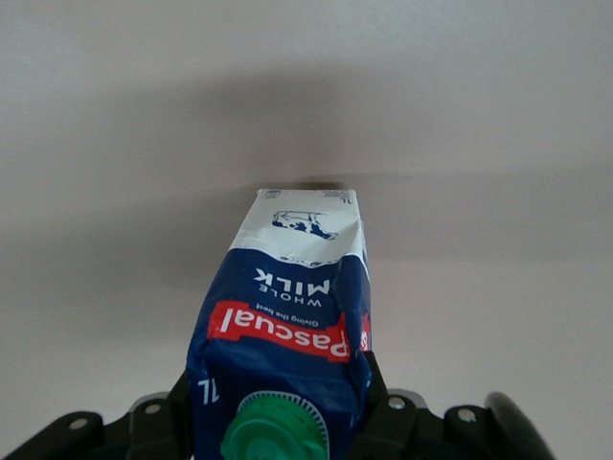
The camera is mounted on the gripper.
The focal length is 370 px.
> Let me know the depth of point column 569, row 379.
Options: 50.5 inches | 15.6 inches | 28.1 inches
15.6 inches
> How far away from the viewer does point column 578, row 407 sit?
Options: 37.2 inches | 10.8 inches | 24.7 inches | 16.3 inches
16.3 inches
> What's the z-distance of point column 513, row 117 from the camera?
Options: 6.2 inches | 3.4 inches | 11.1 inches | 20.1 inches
11.1 inches
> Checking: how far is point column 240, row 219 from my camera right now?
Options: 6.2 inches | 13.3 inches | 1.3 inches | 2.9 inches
13.3 inches
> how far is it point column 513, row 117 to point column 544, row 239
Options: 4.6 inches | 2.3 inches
4.6 inches
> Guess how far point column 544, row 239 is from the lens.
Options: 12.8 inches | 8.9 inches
12.8 inches
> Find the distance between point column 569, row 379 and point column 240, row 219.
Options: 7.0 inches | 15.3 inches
15.3 inches
